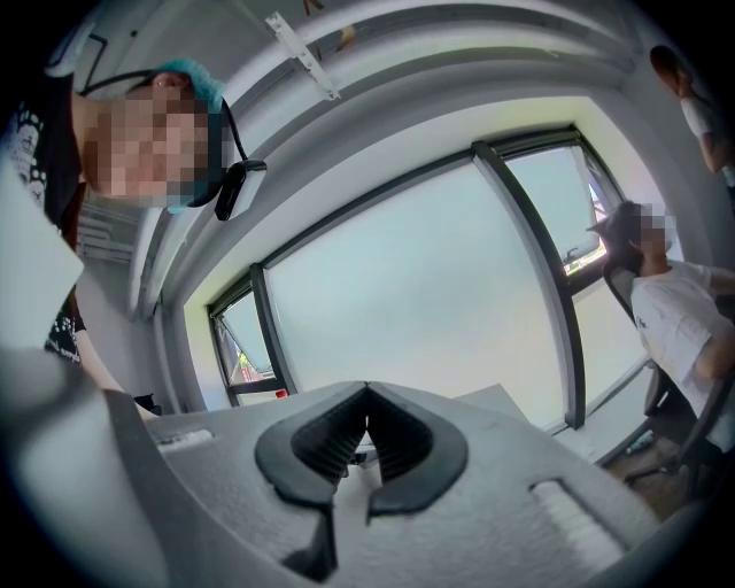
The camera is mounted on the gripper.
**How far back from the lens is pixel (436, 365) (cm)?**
83.9 cm

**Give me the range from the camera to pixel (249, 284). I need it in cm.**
115.9 cm

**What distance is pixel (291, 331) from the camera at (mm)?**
1127 mm

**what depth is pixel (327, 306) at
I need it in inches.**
41.0 in

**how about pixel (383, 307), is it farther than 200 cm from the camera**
No

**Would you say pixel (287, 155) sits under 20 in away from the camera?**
No

